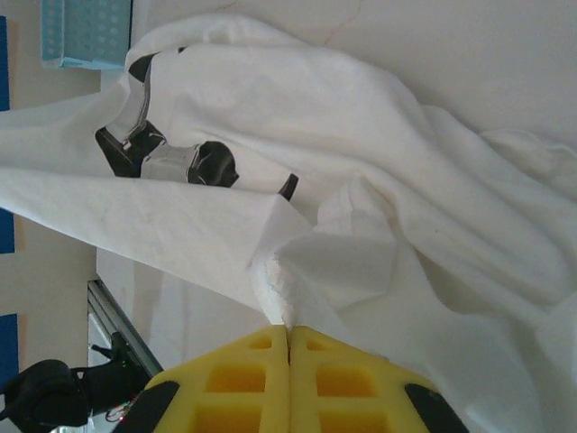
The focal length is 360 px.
farther item, point (33, 198) vs point (458, 32) = point (33, 198)
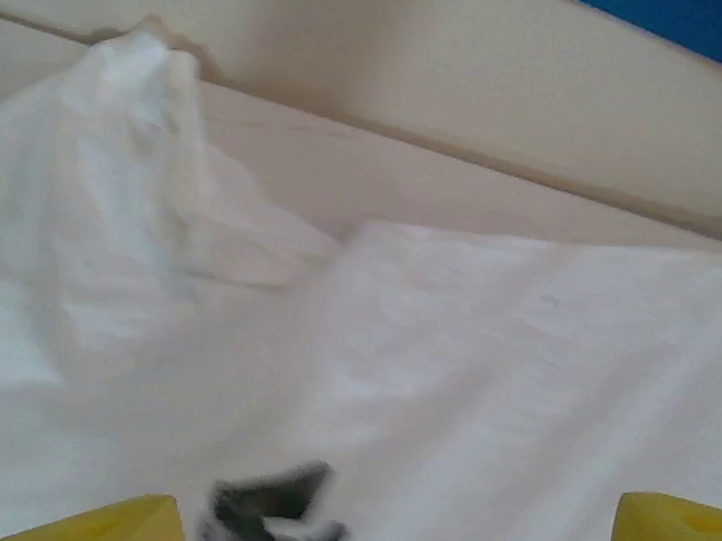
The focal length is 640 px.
farther item, point (13, 147) vs point (34, 419) = point (13, 147)
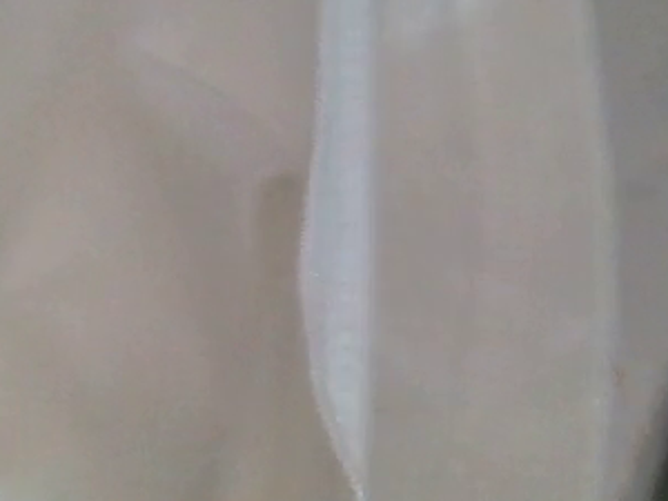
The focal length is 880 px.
farther item, point (27, 301) vs point (604, 241) = point (604, 241)
